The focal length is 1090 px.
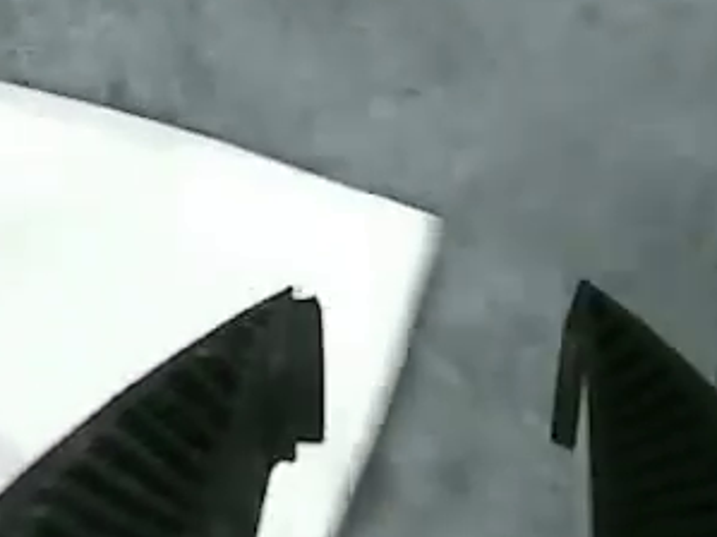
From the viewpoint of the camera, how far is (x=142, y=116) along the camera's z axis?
0.186m

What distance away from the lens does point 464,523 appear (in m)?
0.204

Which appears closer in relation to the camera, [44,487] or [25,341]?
[44,487]

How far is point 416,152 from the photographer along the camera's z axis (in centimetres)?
19.2

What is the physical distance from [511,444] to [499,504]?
1.1 centimetres

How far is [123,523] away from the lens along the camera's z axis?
0.309ft

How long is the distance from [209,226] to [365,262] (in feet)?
0.092

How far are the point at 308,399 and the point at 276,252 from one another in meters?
0.069

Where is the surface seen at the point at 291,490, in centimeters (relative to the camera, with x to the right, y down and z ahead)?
(-1.2, 3.9, 19.8)

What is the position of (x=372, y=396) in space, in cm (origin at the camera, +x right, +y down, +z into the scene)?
(0.3, 2.3, 19.8)

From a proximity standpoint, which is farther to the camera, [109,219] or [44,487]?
[109,219]

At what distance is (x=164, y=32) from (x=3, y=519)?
4.27 inches

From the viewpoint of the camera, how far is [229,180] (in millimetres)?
189

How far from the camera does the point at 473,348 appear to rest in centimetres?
19.9

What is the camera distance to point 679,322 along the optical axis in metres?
0.202

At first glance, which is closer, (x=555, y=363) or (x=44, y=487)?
(x=44, y=487)

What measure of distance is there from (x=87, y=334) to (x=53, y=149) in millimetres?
32

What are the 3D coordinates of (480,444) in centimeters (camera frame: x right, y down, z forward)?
(2.2, 3.2, 20.2)

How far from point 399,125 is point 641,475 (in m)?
0.104

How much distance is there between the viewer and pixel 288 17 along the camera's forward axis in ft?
0.609

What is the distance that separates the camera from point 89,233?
187 millimetres
